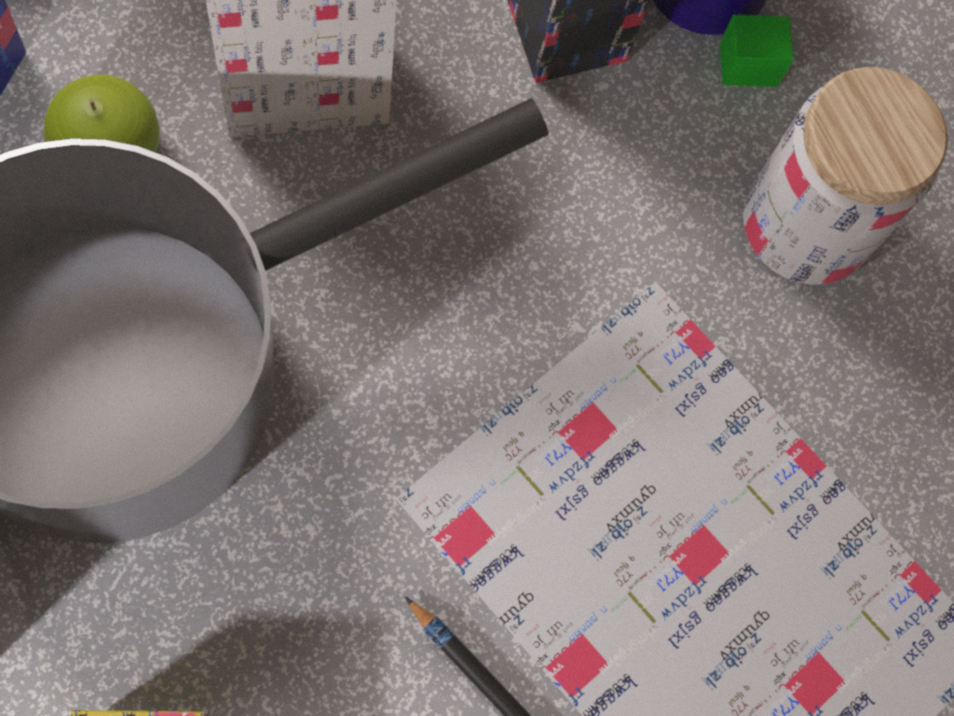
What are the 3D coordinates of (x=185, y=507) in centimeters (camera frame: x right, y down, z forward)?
(-16.1, 8.3, 84.9)

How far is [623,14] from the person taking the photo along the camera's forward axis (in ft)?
3.023

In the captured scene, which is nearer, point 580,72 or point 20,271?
point 20,271

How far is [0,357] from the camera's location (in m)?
0.894

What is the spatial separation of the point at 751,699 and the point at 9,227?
502 mm

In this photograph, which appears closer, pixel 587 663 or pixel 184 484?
pixel 184 484

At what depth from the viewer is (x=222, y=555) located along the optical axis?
876mm

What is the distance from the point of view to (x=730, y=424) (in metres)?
0.923

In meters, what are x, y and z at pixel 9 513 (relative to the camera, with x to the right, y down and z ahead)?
(-0.250, 0.083, 0.821)

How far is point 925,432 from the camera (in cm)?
93.2

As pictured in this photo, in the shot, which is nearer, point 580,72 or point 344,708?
point 344,708

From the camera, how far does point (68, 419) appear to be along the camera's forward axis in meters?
0.887

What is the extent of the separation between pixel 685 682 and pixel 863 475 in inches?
6.56

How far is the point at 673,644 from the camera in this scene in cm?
88.2

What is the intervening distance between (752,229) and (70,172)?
40.5cm

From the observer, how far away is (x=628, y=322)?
93.6cm

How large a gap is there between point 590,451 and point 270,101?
0.922ft

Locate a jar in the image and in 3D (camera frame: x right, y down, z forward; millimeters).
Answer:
(845, 174), at (198, -98, 824)
